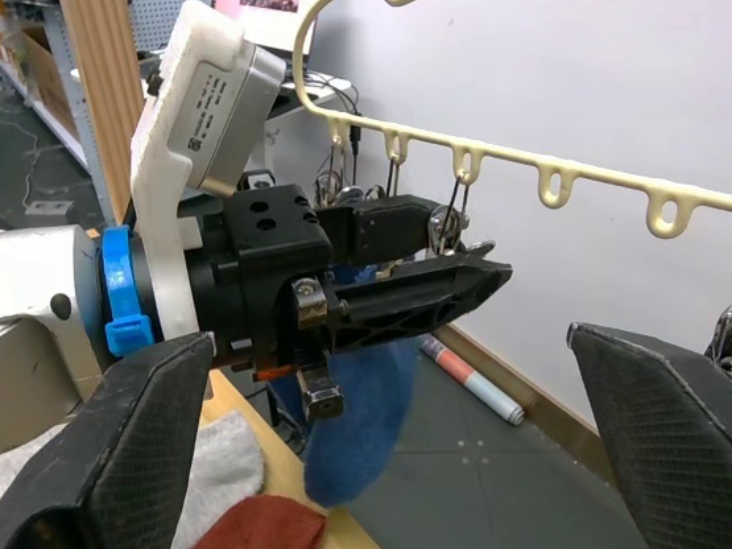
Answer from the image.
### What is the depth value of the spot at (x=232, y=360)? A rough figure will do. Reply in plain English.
7 inches or so.

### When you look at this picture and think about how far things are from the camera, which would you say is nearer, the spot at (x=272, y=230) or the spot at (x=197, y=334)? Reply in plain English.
It looks like the spot at (x=197, y=334) is nearer.

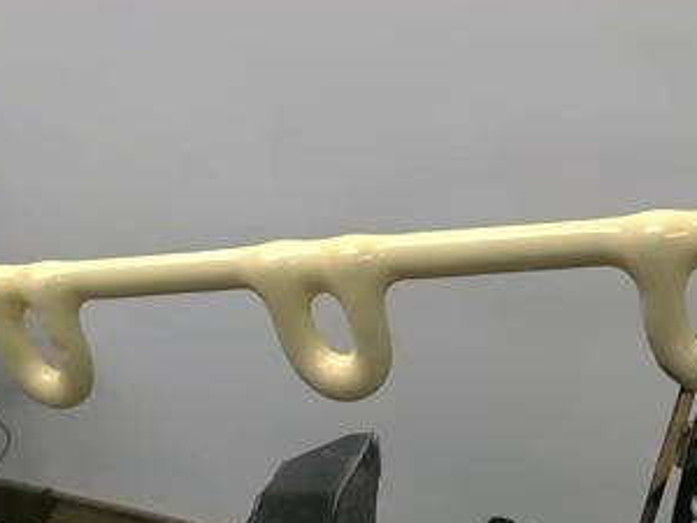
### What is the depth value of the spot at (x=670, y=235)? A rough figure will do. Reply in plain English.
4 inches or so.

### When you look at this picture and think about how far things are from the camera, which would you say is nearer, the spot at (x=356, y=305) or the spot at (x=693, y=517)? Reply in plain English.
It looks like the spot at (x=693, y=517) is nearer.

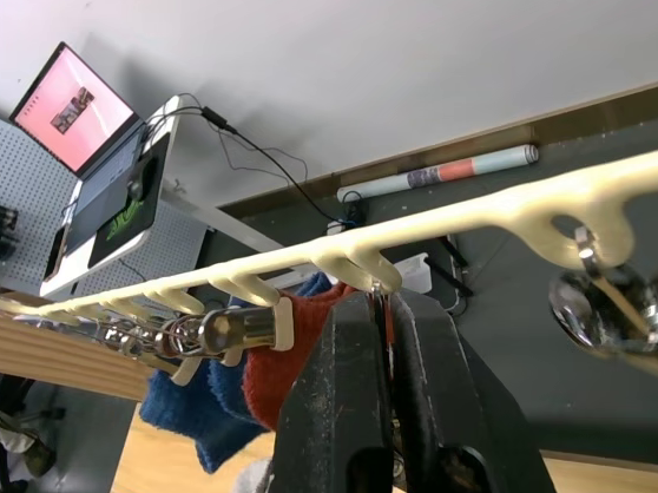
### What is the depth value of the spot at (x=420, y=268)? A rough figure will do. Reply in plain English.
43 inches or so.

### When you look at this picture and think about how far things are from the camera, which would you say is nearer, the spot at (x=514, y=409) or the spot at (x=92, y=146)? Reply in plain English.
It looks like the spot at (x=514, y=409) is nearer.

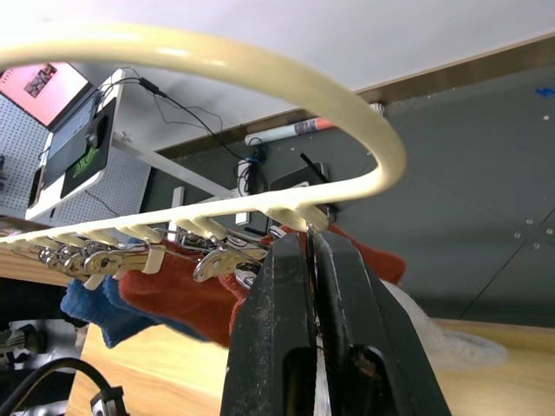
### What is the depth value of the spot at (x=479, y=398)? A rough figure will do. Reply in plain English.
10 inches or so.

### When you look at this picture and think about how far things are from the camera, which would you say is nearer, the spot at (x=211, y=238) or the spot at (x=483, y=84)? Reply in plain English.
It looks like the spot at (x=211, y=238) is nearer.

